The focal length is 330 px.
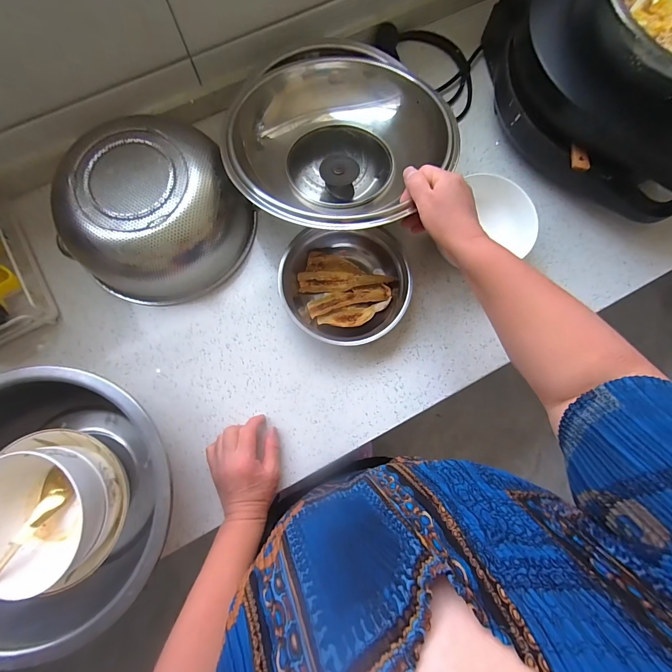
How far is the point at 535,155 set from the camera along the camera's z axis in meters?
0.549

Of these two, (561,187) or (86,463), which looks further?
(561,187)

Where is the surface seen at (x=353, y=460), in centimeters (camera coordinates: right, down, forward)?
(5.8, 41.7, 110.6)

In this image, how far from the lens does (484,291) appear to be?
35.1 cm

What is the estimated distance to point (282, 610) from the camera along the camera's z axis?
0.211 metres

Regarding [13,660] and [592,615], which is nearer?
[592,615]

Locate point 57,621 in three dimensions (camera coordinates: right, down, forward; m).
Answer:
(-0.316, 0.324, 0.375)

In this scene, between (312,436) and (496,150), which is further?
(496,150)

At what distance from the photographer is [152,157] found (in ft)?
1.430

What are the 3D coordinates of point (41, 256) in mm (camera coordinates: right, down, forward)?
(-451, -122, 507)

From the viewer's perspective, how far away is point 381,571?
22.1 cm

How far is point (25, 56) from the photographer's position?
21.11 inches

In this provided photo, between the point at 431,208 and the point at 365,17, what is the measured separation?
0.425 meters

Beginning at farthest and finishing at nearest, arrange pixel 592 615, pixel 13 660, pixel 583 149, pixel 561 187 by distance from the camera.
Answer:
pixel 561 187
pixel 583 149
pixel 13 660
pixel 592 615

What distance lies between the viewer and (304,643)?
7.32 inches

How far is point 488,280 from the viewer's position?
34.0 centimetres

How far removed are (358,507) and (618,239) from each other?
60.2cm

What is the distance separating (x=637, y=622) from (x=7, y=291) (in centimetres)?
67.4

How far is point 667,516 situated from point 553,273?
0.447 metres

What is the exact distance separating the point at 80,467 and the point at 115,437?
100mm

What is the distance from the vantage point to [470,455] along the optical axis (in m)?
1.254

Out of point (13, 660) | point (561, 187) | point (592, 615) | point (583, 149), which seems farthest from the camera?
point (561, 187)

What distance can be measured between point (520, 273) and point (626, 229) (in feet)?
1.284
